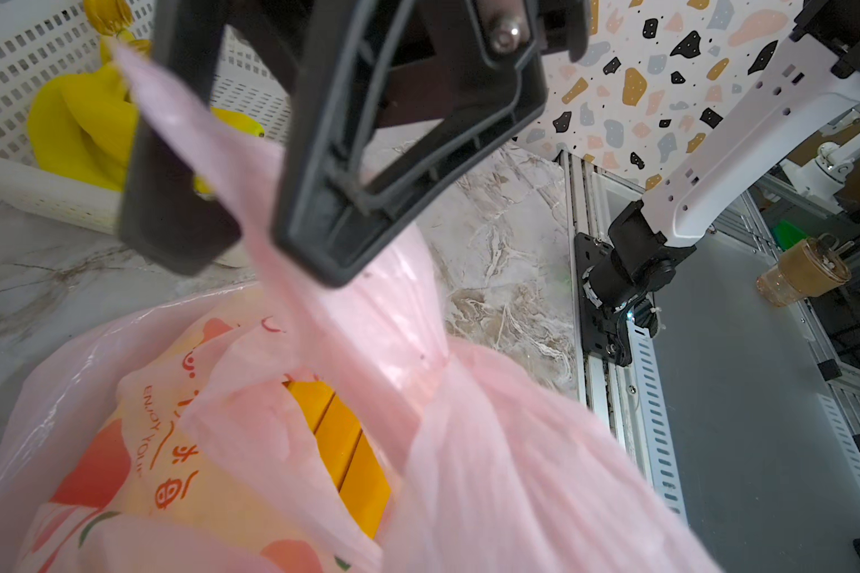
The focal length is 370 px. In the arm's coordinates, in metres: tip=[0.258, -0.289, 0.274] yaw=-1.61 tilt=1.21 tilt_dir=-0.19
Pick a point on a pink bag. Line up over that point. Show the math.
Pink bag: at (519, 490)
Spot straight below the gripper: (349, 554)
Gap right in the image ≈ -0.004 m
Gap up in the image ≈ -0.011 m (as if seen from straight overhead; perspective puts the point's pixel above the landing spot)
Image right, in the arm's axes = (cos(yaw), sin(yaw)) = (cos(-1.61), sin(-1.61)) = (-0.039, -0.999)
Image up, in the arm's axes = (-sin(yaw), cos(yaw)) = (0.999, -0.039)
Move = gap right · image right + gap up · image up = -0.004 · (-0.039, -0.999) + (-0.011) · (0.999, -0.039) = (-0.011, 0.004) m
Goal = tip + move = (0.258, -0.289) + (-0.011, 0.004) = (0.247, -0.285) m
Length of the move = √((-0.011)² + 0.004²) = 0.012 m
Already lined up (within 0.02 m)? 0.012 < 0.02, so yes
